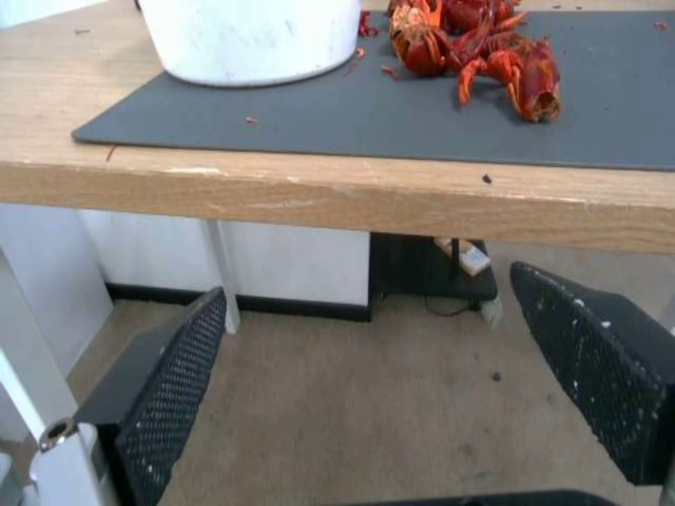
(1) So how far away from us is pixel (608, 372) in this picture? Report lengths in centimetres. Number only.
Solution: 8
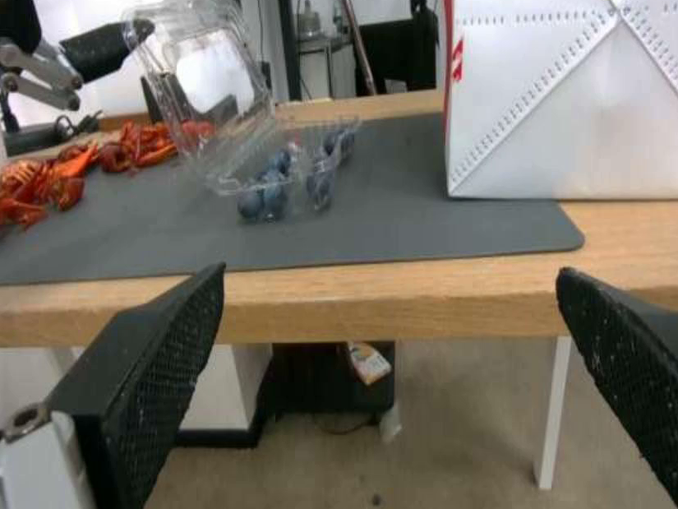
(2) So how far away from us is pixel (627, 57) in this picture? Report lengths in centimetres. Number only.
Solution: 24
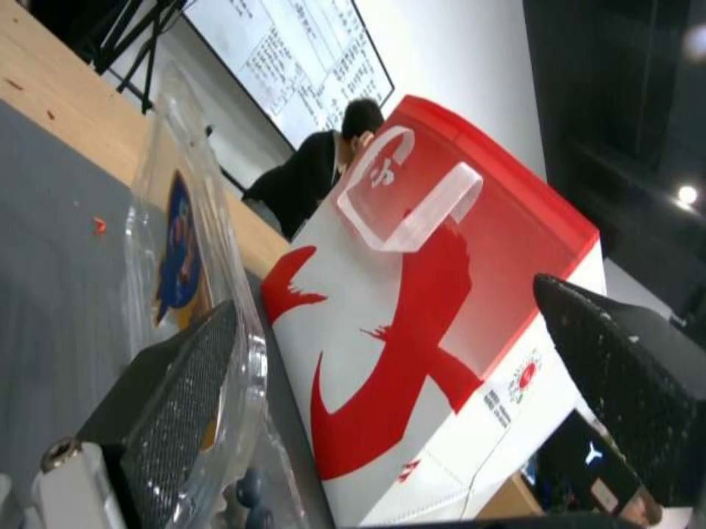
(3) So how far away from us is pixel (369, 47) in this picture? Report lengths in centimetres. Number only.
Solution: 296
